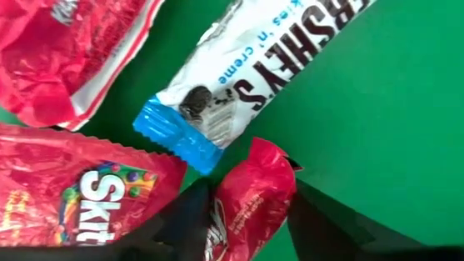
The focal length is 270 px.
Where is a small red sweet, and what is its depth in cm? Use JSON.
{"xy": [241, 212], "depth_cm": 8.8}
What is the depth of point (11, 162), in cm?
8.0
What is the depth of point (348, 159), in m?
0.102
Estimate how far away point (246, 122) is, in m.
0.086
